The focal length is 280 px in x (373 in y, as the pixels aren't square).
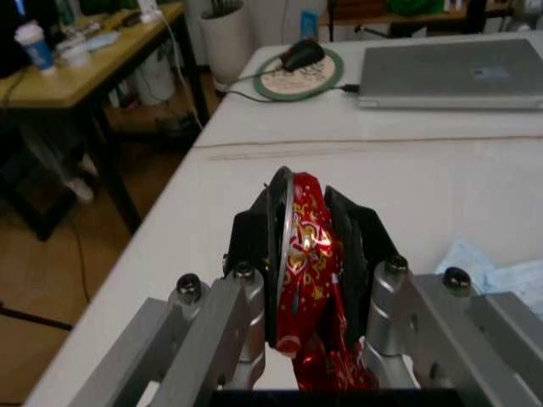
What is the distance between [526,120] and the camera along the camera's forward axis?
42.3cm

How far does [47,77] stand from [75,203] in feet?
3.242

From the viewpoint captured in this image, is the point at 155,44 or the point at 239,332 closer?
the point at 239,332

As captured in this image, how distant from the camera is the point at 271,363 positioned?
28.4 centimetres

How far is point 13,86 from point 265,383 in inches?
54.33

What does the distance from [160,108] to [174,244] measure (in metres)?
2.314

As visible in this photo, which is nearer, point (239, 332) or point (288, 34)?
point (239, 332)

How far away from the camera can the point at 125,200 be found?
1.203 m

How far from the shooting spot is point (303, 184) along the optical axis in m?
0.124

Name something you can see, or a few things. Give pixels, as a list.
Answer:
- red wrapper (306, 279)

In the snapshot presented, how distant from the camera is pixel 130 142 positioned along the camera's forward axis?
2155 mm

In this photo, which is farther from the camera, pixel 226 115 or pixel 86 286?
pixel 86 286

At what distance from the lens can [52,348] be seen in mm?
1248

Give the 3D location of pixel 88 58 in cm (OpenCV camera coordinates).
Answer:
(-75.1, -45.5, 112.2)

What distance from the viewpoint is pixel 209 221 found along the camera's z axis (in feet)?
1.382

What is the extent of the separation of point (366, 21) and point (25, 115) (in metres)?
1.827

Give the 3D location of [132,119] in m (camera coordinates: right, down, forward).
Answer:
(-1.220, -0.572, 2.424)

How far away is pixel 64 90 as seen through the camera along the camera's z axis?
966mm
